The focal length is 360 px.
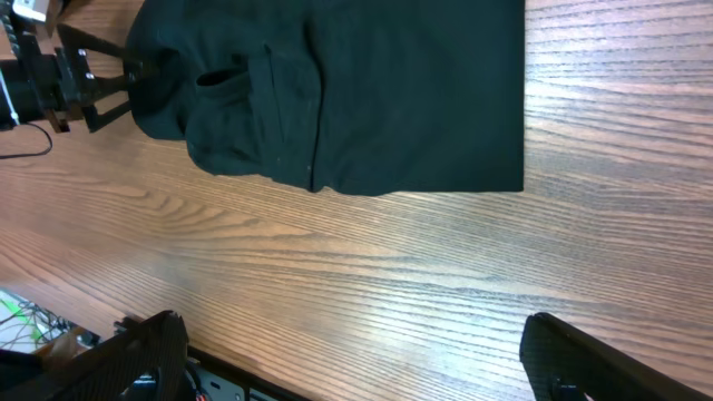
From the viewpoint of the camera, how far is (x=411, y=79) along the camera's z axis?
300mm

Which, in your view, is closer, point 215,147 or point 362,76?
point 362,76

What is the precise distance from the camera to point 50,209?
582 millimetres

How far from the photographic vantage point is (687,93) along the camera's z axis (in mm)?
237

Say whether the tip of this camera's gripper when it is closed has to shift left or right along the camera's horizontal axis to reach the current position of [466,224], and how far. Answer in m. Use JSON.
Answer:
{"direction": "right", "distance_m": 0.098}

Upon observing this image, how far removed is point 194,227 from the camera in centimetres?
45.0

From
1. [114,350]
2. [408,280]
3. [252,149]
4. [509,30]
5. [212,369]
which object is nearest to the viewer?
[114,350]

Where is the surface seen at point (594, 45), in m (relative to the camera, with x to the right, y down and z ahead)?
(0.170, -0.109, 0.253)

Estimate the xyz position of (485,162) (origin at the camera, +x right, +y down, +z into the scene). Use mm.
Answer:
(106, -30, 290)

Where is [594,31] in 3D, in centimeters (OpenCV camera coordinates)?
(17.0, -11.8, 25.1)

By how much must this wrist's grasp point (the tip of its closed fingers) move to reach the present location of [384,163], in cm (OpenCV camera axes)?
(2.9, -6.7, 23.1)

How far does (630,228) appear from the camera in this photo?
263mm

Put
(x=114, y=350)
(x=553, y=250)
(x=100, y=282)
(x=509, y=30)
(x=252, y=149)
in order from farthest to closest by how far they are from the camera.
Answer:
1. (x=100, y=282)
2. (x=252, y=149)
3. (x=553, y=250)
4. (x=509, y=30)
5. (x=114, y=350)

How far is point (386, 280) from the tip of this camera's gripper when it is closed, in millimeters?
263

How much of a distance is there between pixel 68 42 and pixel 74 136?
0.895 ft

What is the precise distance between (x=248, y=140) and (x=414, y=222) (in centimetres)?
19.3

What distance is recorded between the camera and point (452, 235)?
0.32m

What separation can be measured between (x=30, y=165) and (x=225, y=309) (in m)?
0.43

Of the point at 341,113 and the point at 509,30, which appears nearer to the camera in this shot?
the point at 509,30

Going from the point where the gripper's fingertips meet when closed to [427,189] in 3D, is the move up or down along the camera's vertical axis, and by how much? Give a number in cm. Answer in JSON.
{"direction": "up", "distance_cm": 4.3}

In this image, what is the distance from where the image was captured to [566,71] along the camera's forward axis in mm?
262

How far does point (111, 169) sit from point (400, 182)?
41.7 centimetres

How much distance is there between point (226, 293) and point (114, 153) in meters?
0.25

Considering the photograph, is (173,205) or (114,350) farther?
(173,205)

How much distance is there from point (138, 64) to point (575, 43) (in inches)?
15.08

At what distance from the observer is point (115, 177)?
0.50 m

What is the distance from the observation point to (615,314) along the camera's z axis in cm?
27.6
